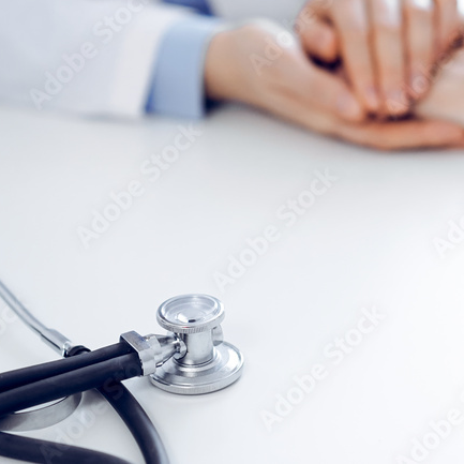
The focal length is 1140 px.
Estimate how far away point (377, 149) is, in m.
0.683
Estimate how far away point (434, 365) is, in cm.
46.2
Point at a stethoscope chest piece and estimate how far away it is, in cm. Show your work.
Position in the image: (199, 345)
Opposite edges: (191, 295), (203, 393)
Apparent span = √((203 − 191)² + (393 − 295)²) = 99 px
Real span ≈ 4.0 cm
Distance from the camera = focal length × real span / apparent span = 1140 × 4.0 / 99 = 46.1 cm
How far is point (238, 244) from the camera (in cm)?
55.5
